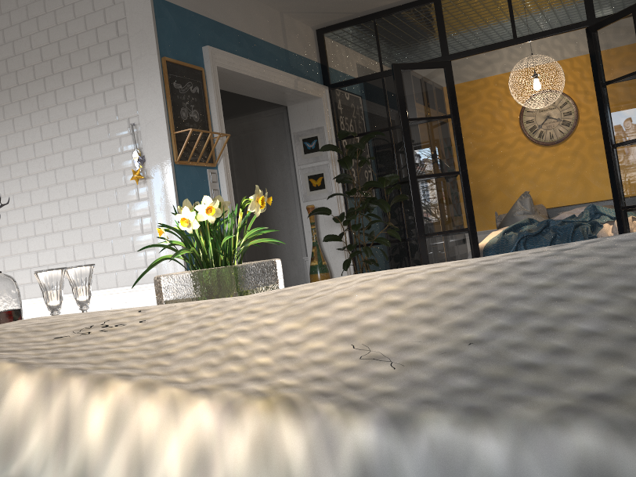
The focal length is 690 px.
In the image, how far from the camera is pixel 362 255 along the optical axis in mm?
6563

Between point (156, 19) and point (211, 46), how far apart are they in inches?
23.2

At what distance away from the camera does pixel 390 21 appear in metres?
6.99

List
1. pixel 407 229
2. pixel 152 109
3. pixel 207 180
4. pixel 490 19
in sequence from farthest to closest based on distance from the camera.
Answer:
1. pixel 407 229
2. pixel 490 19
3. pixel 207 180
4. pixel 152 109

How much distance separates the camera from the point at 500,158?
30.1 ft

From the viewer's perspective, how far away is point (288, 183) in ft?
25.7

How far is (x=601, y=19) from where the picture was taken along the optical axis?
20.1 feet

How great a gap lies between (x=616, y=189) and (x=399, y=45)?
252 cm

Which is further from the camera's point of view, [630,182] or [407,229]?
[407,229]

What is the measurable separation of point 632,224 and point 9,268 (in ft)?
17.2

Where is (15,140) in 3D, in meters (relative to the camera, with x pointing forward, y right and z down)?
(5.46, -2.40, -0.77)

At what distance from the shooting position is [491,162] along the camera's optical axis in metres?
9.24

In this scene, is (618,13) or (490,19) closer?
(618,13)

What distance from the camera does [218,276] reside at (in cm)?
150

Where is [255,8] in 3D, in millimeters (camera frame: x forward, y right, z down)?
(6207, -566, -2090)

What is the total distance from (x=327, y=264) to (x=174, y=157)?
8.58ft

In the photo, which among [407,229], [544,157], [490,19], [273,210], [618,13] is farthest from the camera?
[544,157]

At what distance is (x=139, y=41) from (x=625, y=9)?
13.1 ft

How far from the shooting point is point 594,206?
7.13 meters

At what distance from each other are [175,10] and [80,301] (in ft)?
12.3

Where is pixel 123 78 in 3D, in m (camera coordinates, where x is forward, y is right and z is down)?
(4.95, -1.40, -1.15)

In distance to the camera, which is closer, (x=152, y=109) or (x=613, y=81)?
(x=152, y=109)

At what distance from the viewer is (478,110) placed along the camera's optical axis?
9.28 m
